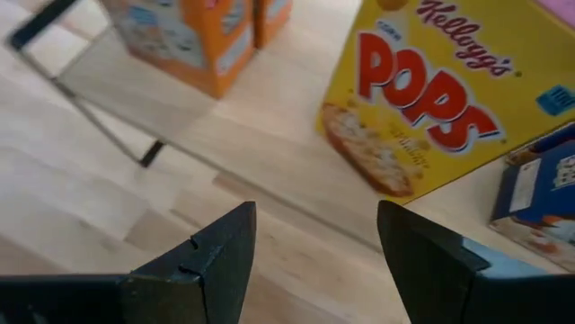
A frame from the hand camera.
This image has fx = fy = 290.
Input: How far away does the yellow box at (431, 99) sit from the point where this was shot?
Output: 0.107 m.
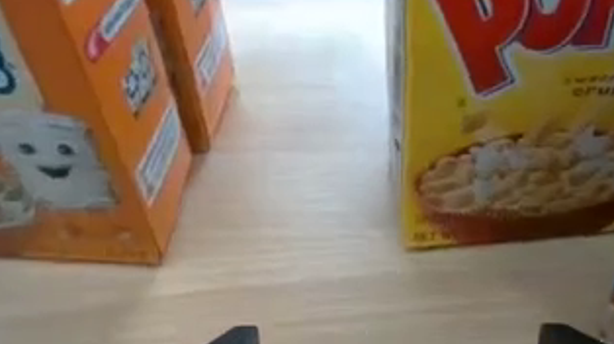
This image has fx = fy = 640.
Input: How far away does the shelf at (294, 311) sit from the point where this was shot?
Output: 0.171 m.
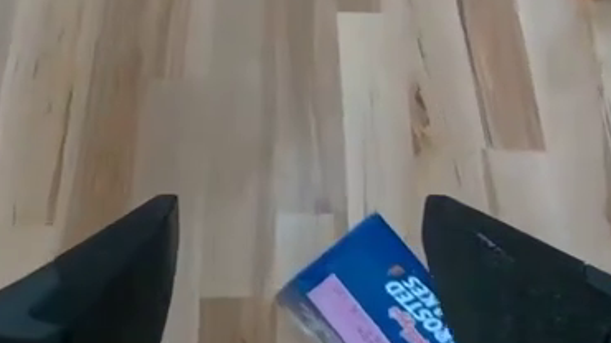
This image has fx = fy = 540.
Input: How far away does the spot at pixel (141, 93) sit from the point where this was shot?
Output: 0.340 m.
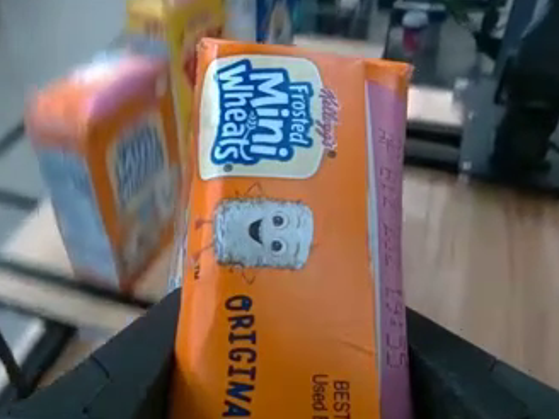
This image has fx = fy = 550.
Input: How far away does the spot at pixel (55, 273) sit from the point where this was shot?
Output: 0.335 m.
